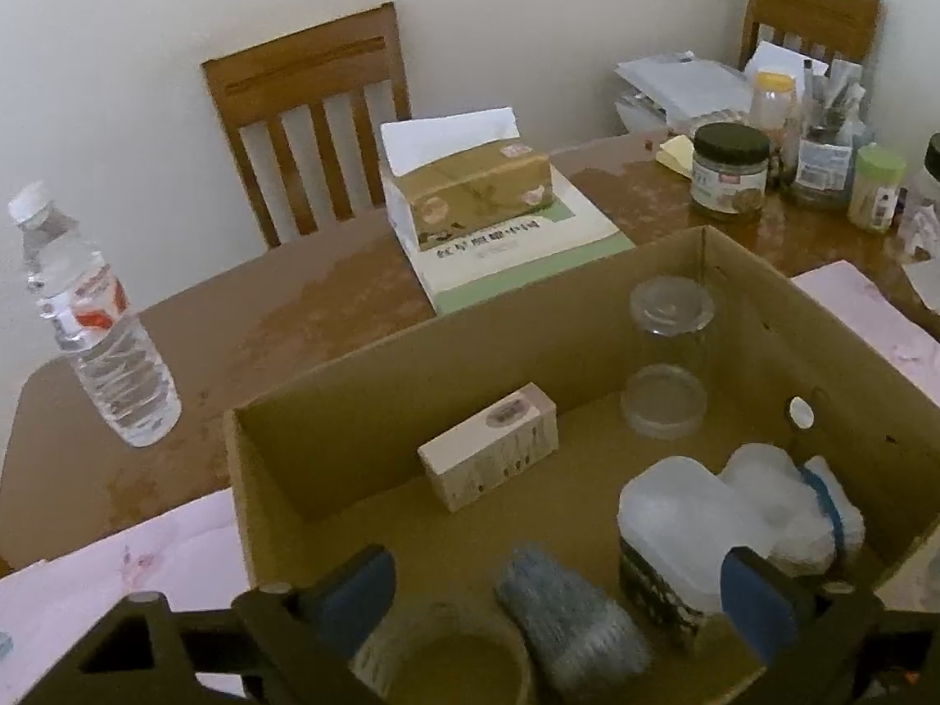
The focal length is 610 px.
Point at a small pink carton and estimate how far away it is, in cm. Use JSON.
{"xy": [487, 445], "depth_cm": 32.8}
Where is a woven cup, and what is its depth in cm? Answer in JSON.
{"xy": [443, 668], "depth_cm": 28.1}
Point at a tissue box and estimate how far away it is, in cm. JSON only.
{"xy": [470, 187], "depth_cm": 48.2}
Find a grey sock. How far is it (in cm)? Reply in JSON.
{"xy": [570, 616], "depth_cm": 24.0}
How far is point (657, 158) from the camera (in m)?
0.631
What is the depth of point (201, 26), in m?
0.819
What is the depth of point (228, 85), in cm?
89.9
